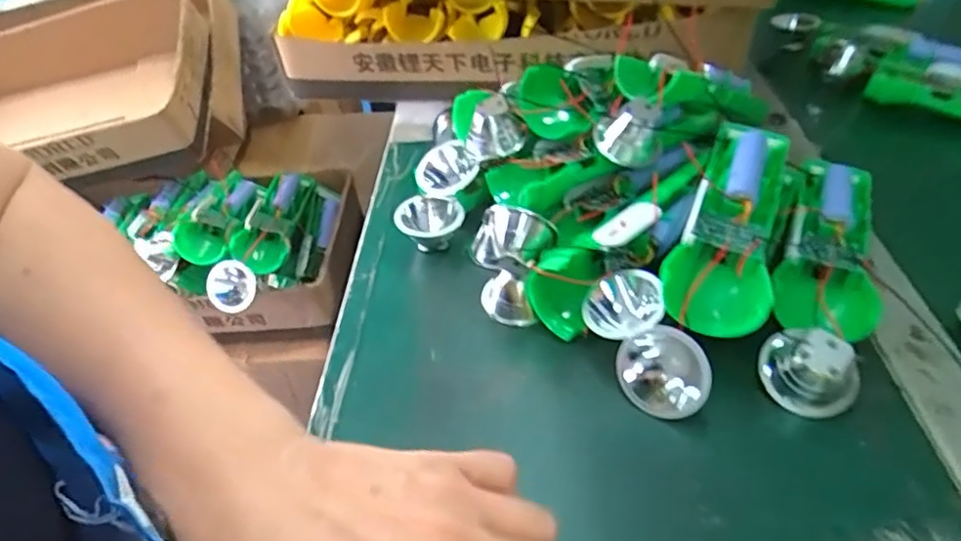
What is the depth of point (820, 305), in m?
0.32
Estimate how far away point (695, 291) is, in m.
0.30
